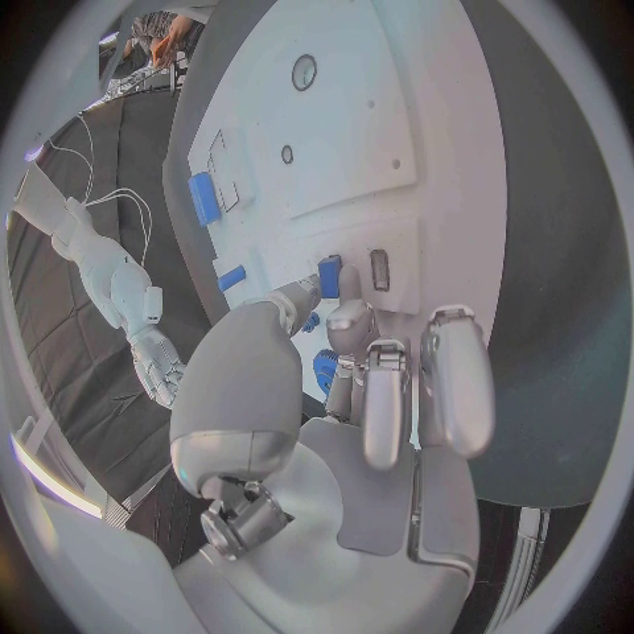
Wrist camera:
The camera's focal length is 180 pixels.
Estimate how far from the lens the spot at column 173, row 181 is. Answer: Estimated at 0.336 m.
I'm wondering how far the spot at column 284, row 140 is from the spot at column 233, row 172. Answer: Around 0.069 m, point to point.
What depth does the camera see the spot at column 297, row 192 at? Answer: I'd estimate 0.126 m.
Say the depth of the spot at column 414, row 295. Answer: 0.107 m from the camera.
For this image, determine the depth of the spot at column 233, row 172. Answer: About 0.145 m.
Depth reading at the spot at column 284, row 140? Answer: It's about 0.111 m away.
